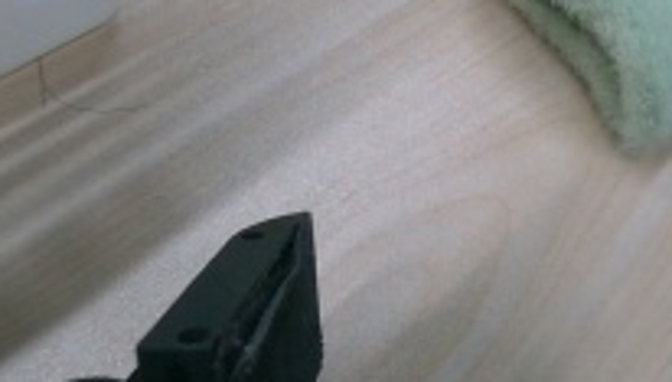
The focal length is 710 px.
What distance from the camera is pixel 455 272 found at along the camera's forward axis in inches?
5.15

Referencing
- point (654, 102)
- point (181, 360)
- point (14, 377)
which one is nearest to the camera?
point (181, 360)

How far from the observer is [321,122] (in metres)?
0.14

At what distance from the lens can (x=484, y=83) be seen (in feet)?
0.49

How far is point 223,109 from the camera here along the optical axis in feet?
0.46

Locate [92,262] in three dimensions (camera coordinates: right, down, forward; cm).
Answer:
(-3.9, 1.2, 12.6)

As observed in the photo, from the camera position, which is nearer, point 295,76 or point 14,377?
point 14,377

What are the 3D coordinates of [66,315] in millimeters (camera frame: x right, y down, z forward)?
(-42, 20, 122)

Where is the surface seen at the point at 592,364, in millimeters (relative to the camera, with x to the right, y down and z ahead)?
(47, 32, 125)

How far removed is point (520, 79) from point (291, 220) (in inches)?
3.11

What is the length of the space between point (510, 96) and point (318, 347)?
70 millimetres

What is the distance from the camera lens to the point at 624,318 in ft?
0.43

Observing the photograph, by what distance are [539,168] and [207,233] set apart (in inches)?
2.62

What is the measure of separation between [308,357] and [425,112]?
68 mm

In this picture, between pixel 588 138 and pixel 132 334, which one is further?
pixel 588 138

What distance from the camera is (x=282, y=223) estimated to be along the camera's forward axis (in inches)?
3.71

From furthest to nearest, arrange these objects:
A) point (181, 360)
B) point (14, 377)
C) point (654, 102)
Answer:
point (654, 102) → point (14, 377) → point (181, 360)

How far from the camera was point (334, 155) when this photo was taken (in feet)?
0.46

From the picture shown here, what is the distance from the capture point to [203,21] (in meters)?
0.15

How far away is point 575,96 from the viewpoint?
15.2 cm

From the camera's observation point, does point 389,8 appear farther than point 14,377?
Yes

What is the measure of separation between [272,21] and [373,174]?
0.04 metres

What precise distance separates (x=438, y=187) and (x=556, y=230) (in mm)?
25
